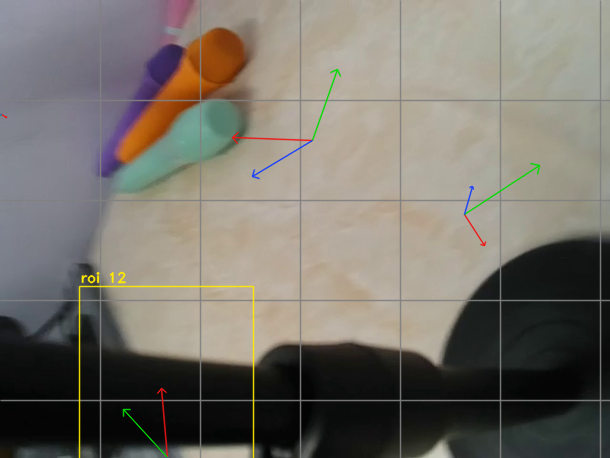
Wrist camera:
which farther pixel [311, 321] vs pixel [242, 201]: Pixel [242, 201]
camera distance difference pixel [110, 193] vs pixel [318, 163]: 298 mm
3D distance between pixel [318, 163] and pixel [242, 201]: 81 mm
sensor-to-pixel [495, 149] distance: 206 mm
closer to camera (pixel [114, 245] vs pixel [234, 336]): Pixel [234, 336]
